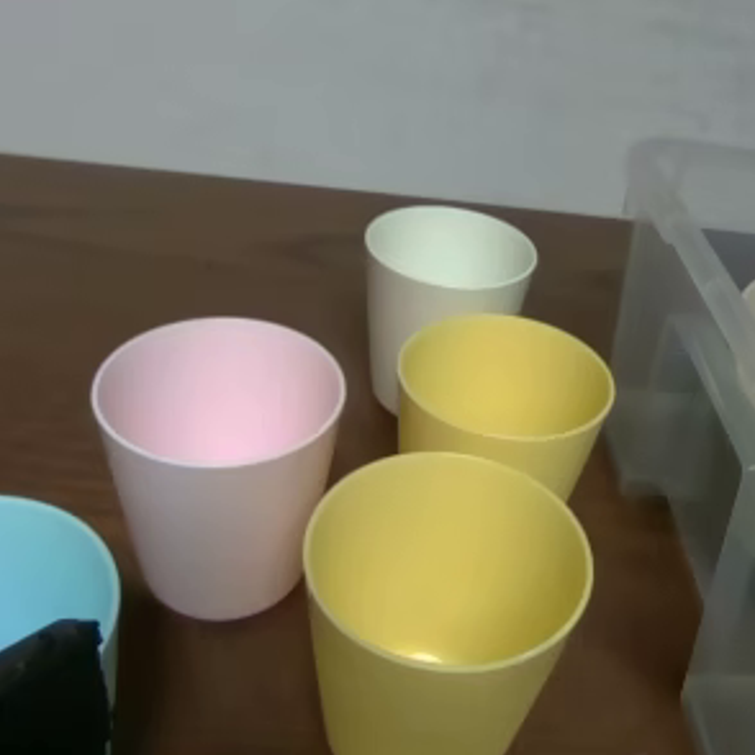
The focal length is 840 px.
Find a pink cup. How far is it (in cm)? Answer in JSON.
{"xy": [216, 391], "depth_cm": 29.4}
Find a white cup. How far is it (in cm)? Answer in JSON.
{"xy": [450, 258], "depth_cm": 39.0}
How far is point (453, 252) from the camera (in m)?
0.389
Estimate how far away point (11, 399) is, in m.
0.361
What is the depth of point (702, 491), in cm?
33.1
